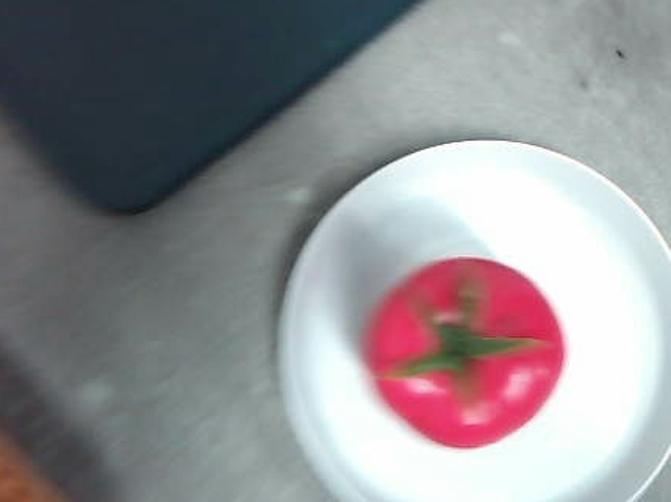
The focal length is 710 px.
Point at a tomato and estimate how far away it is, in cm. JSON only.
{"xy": [463, 341], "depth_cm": 27.9}
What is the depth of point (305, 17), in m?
0.33
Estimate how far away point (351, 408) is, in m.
0.32
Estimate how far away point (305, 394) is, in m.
0.31
